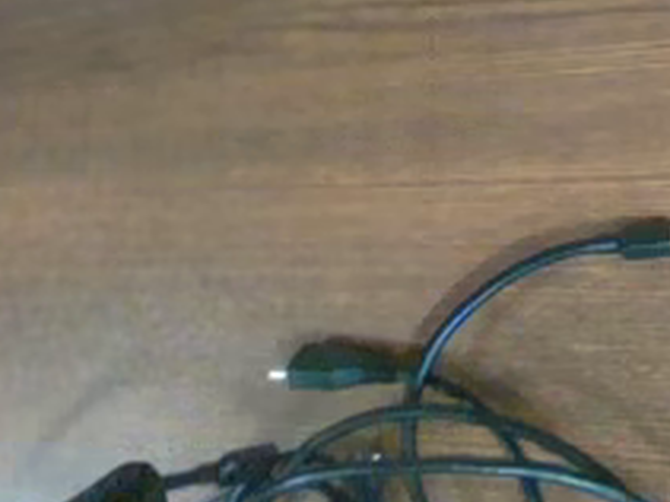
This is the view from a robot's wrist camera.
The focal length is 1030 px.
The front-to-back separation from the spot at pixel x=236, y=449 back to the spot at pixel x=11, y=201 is 8.8cm.
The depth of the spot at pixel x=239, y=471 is 43.6cm.
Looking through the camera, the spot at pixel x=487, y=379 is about 39.4cm away.
